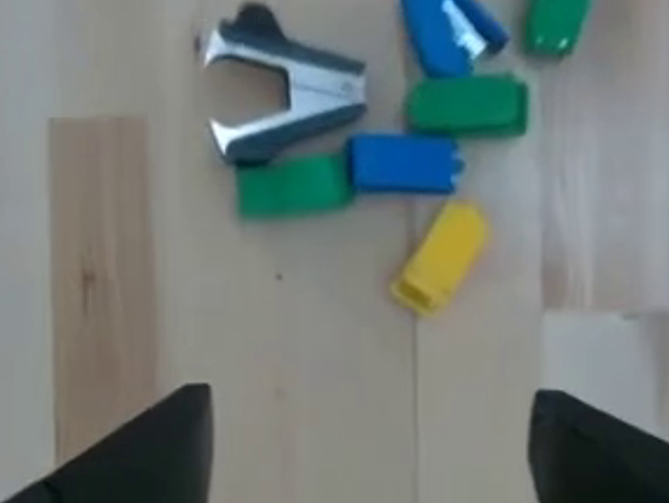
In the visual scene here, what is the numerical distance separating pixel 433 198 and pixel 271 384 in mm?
88

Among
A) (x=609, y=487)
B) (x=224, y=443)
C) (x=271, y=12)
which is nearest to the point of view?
(x=609, y=487)

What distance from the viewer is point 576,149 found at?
0.270m

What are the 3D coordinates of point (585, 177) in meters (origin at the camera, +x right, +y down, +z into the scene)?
(0.087, -0.025, 0.270)

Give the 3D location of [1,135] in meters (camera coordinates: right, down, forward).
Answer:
(-0.124, -0.043, 0.281)

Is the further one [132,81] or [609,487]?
[132,81]

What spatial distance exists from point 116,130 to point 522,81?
146 millimetres

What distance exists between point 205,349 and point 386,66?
0.120 meters

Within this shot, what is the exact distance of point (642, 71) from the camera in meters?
0.270

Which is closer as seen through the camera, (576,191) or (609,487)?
(609,487)

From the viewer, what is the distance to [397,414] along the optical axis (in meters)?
0.272

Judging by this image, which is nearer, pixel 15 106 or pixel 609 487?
pixel 609 487

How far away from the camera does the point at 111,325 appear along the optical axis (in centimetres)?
27.8

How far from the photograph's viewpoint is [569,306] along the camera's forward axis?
0.884ft

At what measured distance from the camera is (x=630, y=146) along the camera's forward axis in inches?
10.61

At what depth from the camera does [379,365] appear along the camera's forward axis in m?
0.273

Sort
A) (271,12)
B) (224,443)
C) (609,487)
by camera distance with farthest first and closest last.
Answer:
(224,443), (271,12), (609,487)

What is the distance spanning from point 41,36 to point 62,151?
4.3 cm

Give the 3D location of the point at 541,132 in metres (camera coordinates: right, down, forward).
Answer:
(0.071, -0.041, 0.271)

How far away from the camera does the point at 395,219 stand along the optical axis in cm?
27.3

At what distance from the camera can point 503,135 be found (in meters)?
0.265

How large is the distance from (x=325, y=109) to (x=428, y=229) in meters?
0.055

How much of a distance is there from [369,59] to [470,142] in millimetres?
46
